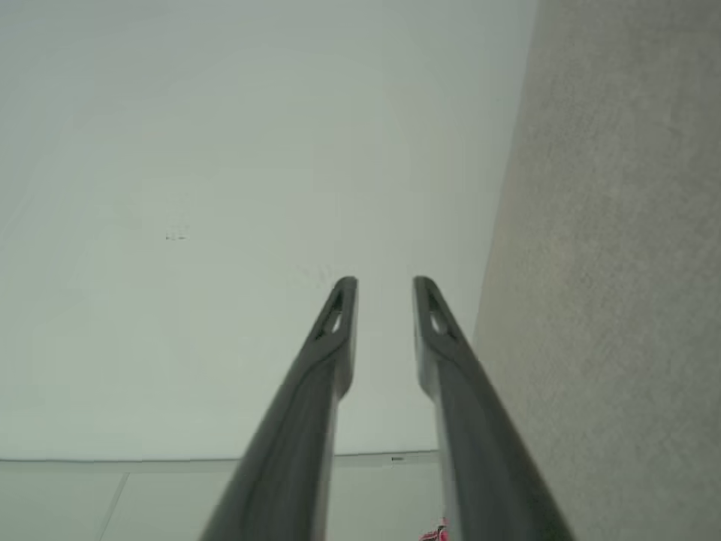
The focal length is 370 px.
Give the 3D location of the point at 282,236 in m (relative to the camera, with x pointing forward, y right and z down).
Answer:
(0.635, -0.134, -0.059)

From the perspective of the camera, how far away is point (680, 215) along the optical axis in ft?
0.464

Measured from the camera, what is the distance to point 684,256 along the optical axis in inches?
5.54

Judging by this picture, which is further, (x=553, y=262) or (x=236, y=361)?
(x=236, y=361)

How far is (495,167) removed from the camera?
558 millimetres

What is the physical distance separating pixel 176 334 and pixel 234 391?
0.620 feet

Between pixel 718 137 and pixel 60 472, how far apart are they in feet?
3.836

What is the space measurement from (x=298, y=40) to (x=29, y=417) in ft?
3.487

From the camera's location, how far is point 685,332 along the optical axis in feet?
0.465

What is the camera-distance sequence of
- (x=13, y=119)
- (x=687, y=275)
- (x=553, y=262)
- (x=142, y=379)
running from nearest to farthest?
(x=687, y=275)
(x=553, y=262)
(x=13, y=119)
(x=142, y=379)

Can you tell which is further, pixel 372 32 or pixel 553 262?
pixel 372 32

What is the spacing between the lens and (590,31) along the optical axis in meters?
0.199

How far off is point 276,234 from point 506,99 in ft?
1.356

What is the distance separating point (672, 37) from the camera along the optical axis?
142 millimetres

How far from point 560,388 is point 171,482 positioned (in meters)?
0.951

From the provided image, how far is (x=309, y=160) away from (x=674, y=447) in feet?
1.737

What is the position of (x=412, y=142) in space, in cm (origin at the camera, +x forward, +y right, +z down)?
(54.3, 7.8, -19.2)

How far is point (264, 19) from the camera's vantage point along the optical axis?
46.6 centimetres

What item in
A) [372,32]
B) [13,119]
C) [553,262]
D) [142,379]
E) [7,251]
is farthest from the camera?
[142,379]

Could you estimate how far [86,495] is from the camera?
827 millimetres

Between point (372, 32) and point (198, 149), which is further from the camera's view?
point (198, 149)

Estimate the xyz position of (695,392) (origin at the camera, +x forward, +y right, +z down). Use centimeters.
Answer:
(13.7, 13.6, 5.0)

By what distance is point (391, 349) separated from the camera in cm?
78.6
